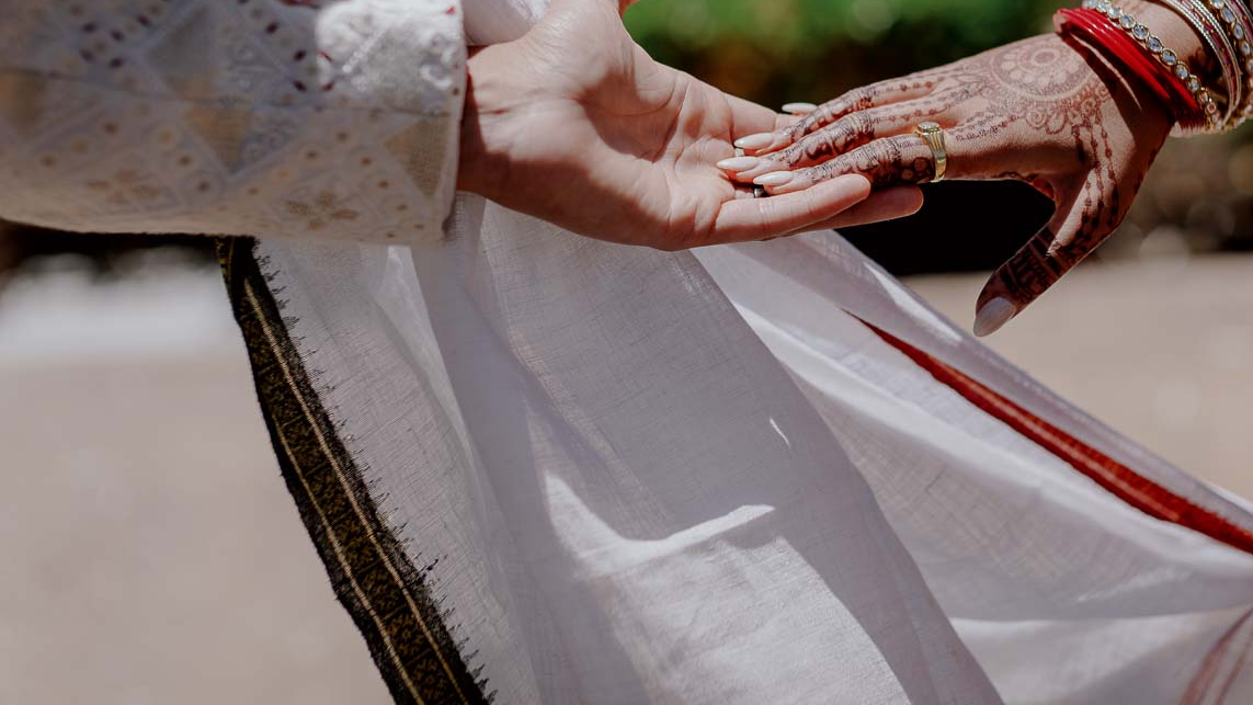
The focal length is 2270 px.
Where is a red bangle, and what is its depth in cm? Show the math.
Pixel: (1131, 59)
Edges: (1059, 10), (1206, 117)
Size in pixels = sqrt((1206 - 1059)^2 + (117 - 10)^2) = 182 px
Real size: about 6.1 cm
Distance from the camera = focal length * real size / size in pixels = 2270 * 6.1 / 182 = 76.1 cm
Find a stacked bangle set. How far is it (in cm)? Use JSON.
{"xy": [1249, 0], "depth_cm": 76.4}
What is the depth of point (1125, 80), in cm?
76.6
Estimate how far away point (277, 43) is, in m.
0.632
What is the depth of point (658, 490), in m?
0.714
